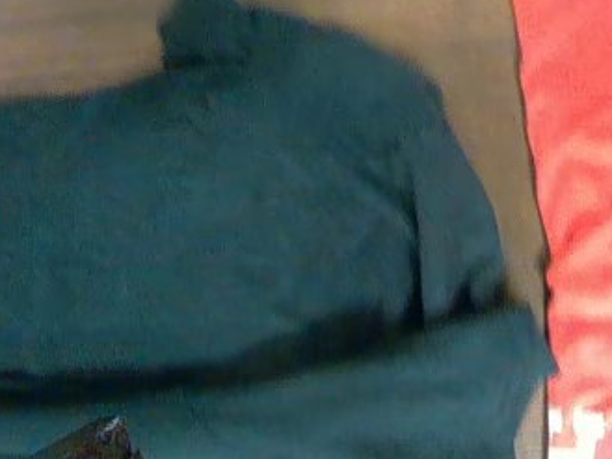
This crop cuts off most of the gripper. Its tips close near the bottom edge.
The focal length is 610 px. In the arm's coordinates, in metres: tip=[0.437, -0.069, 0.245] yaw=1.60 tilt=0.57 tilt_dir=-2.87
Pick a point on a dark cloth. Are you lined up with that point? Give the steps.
Dark cloth: at (185, 251)
Where the gripper would land: (456, 348)
Error right in the image ≈ -0.169 m
Error up in the image ≈ 0.055 m
Image right, in the arm's axes = (cos(yaw), sin(yaw)) = (cos(1.60), sin(1.60)) = (-0.029, 1.000)
Image up, in the arm's axes = (-sin(yaw), cos(yaw)) = (-1.000, -0.029)
Move = error right × image right + error up × image up = -0.169 × (-0.029, 1.000) + 0.055 × (-1.000, -0.029) = (-0.050, -0.171) m
Goal = tip + move = (0.437, -0.069) + (-0.050, -0.171) = (0.387, -0.240) m
Distance to move = √((-0.050)² + (-0.171)²) = 0.178 m
Lined up (within 0.02 m)? 0.178 ≥ 0.02, so no
